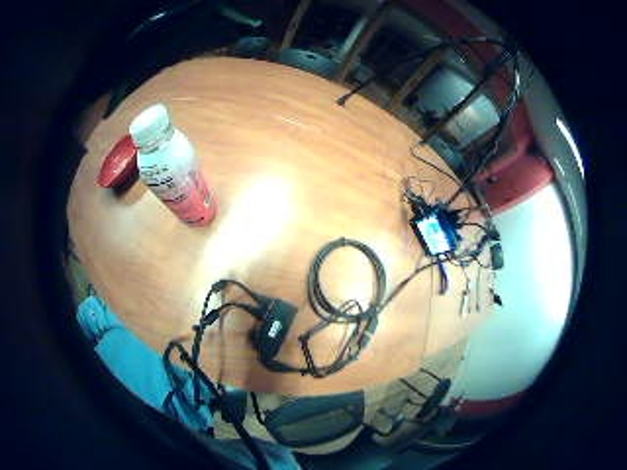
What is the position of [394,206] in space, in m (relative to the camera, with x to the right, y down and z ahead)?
(0.213, -0.055, 0.383)

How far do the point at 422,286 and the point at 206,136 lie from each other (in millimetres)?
679

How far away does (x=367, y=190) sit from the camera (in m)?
0.36

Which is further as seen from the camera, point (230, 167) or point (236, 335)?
point (230, 167)

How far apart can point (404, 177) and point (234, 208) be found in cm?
51.0

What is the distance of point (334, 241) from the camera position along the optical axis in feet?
0.91

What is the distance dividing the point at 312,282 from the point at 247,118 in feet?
1.44

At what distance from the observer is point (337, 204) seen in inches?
12.63

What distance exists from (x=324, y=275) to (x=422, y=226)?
0.30 meters

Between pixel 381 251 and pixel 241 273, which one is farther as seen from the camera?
pixel 381 251

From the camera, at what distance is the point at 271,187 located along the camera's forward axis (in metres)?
0.28

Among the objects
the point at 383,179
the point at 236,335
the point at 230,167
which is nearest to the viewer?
the point at 236,335

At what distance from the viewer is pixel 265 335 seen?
181 mm

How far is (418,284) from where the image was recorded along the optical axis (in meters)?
0.33

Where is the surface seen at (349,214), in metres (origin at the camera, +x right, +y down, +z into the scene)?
(0.070, -0.026, 0.323)

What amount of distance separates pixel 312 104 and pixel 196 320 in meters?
0.66

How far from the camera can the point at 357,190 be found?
353 mm

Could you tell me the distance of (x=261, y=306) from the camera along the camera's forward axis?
20.5 centimetres

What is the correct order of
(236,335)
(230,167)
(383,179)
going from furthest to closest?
(383,179) → (230,167) → (236,335)

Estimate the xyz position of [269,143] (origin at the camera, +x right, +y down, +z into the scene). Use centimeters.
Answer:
(-11.7, -19.8, 31.5)

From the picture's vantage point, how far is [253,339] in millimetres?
184

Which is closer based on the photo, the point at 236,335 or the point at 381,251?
the point at 236,335

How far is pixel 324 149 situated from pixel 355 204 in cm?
17.1
